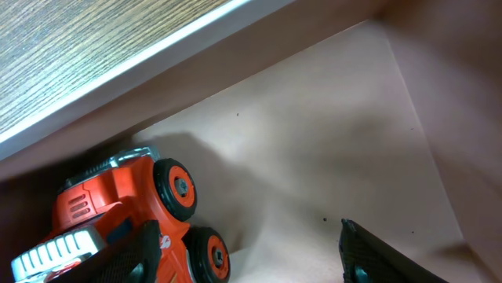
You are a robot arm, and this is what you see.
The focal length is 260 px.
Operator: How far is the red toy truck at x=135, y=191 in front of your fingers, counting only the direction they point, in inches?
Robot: Something like 0.8 inches.
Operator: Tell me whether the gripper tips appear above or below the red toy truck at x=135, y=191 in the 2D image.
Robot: The gripper tips appear below the red toy truck at x=135, y=191 in the 2D image.
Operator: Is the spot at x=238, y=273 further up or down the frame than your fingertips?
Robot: In the frame, the spot at x=238, y=273 appears further down.
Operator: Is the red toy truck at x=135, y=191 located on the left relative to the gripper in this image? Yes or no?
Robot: Yes
